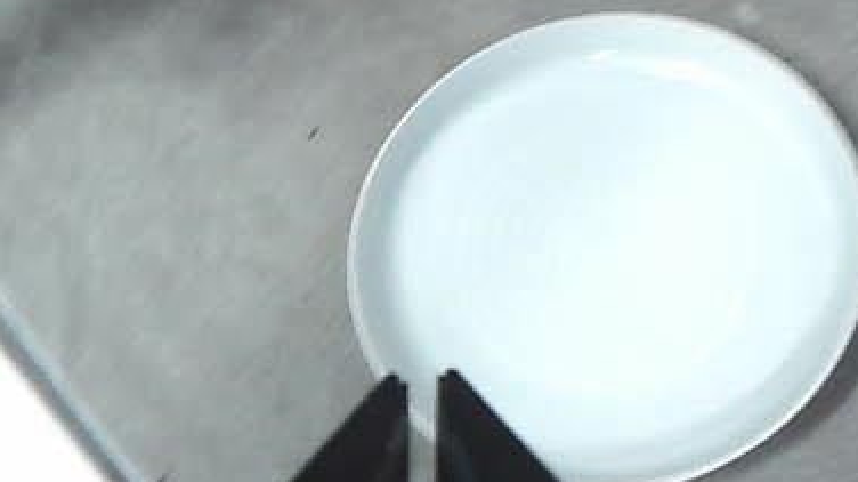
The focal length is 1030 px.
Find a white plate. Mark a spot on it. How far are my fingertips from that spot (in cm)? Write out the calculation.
Where the fingertips would meet: at (425, 406), depth ~ 12.3 cm
White plate: at (614, 218), depth ~ 38.6 cm
Ahead = object depth - fingertip depth = 38.6 - 12.3 = 26.3 cm
Right of the fingertips ~ 7.3 cm
Down from the fingertips ~ -0.7 cm
Total distance = sqrt(ahead**2 + right**2 + down**2) = sqrt(26.3**2 + 7.3**2 + (-0.7)**2) = 27.3 cm
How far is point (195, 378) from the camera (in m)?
0.421
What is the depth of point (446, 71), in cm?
44.8
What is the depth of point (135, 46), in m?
0.520
